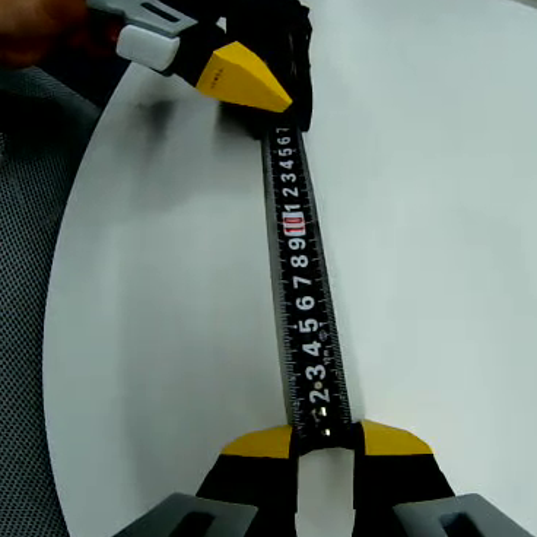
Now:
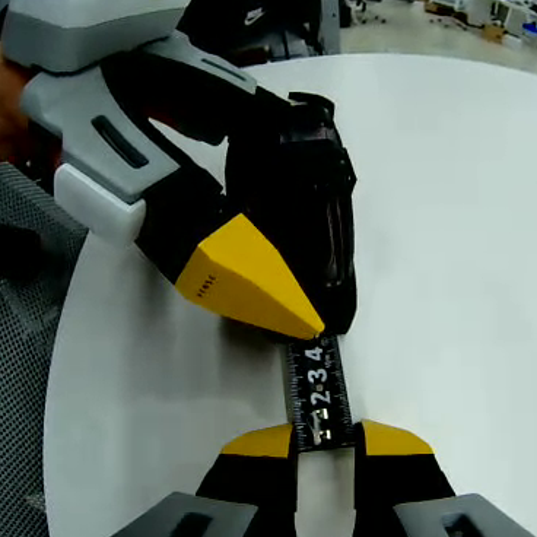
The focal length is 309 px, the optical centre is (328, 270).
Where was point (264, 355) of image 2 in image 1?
[246, 154]
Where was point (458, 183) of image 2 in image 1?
[408, 55]
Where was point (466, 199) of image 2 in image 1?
[413, 64]
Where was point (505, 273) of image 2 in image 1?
[442, 107]
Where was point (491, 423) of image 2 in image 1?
[430, 198]
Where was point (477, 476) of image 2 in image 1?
[422, 238]
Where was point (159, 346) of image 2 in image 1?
[164, 164]
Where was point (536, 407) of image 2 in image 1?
[473, 196]
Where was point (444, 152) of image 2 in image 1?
[399, 37]
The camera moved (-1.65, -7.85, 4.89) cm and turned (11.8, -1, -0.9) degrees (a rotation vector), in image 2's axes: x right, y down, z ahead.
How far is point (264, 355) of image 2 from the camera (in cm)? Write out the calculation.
Same point in image 1: (246, 154)
Lens distortion: too large to triangulate
Depth: about 14.8 cm
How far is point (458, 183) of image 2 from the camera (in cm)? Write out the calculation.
Same point in image 1: (408, 55)
Lens distortion: too large to triangulate
Depth: about 20.5 cm
